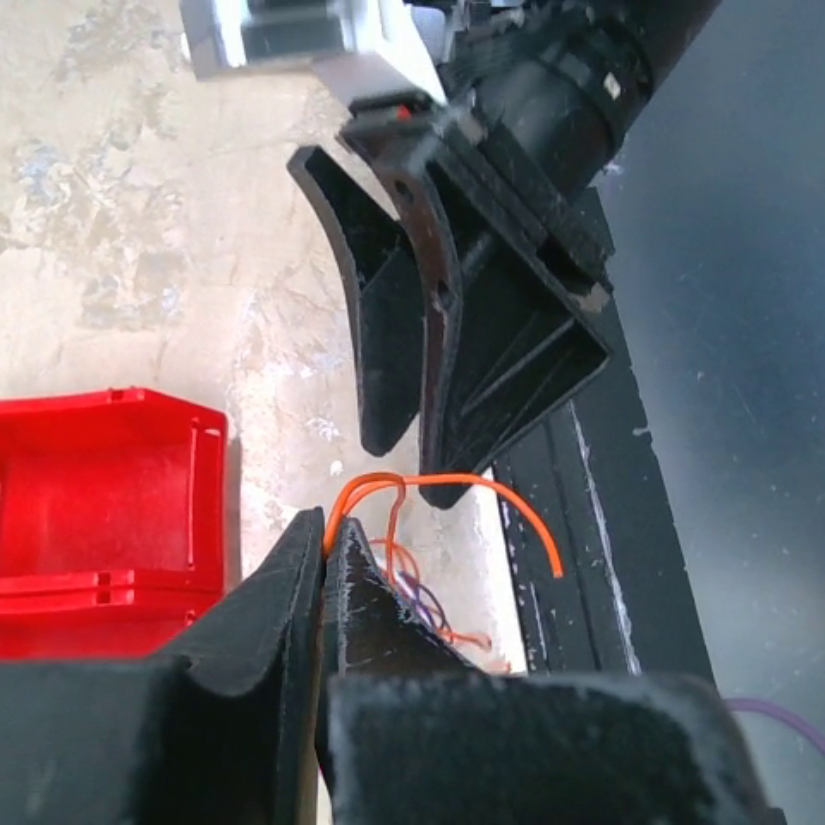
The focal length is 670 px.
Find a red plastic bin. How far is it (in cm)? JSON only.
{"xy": [66, 494], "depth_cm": 46.9}
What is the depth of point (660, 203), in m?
0.53
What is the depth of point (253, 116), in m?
0.59
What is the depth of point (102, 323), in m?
0.52
